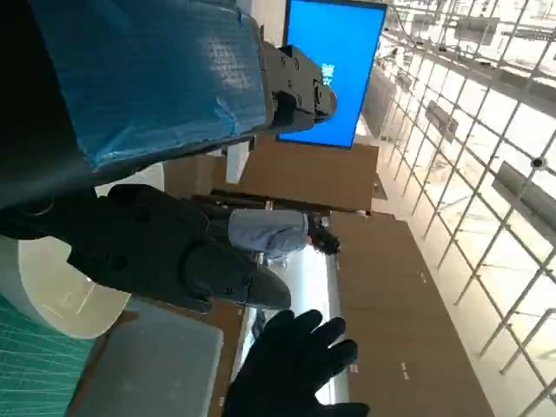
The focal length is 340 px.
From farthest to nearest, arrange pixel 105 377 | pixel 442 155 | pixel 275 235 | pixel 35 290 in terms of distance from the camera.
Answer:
pixel 442 155 → pixel 275 235 → pixel 105 377 → pixel 35 290

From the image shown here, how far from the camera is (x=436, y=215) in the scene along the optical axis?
3988 millimetres

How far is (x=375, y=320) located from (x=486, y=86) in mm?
2794

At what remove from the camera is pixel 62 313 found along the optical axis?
12.95 inches

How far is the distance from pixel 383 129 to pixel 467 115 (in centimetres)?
120.6

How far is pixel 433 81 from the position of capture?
172.28 inches

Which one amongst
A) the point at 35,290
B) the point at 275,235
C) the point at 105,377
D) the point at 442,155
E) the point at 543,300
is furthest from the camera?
the point at 442,155

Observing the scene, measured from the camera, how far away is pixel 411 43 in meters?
4.283

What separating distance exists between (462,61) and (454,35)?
38.4 cm

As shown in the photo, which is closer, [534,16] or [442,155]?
[534,16]

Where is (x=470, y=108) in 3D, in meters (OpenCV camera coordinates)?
(2.205, -1.168, 3.849)

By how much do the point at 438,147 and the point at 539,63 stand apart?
50.66 inches

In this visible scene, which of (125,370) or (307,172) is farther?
(307,172)

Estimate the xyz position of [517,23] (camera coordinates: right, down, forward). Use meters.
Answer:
(2.322, -1.812, 3.261)

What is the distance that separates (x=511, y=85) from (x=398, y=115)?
159.9 centimetres

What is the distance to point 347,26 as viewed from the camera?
1.123 metres

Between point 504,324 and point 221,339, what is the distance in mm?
2790

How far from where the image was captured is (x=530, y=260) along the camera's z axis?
295.1cm

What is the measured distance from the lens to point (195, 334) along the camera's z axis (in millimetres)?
1156

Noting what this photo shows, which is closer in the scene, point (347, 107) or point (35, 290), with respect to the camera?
point (35, 290)

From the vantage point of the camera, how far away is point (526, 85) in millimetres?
3094

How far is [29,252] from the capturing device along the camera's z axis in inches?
11.80

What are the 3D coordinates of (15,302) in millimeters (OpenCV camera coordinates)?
(-191, 67, 246)
